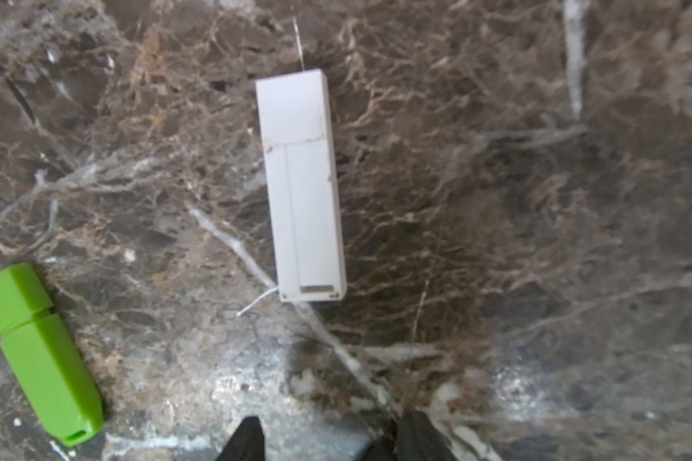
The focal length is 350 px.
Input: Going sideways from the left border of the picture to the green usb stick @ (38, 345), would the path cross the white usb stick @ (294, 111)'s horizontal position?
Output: No.
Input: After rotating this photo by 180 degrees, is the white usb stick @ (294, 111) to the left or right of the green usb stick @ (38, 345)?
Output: Left.
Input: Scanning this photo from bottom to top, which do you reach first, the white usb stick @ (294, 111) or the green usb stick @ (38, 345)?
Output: The green usb stick.
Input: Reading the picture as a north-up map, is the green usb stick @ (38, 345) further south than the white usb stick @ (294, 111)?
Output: Yes.
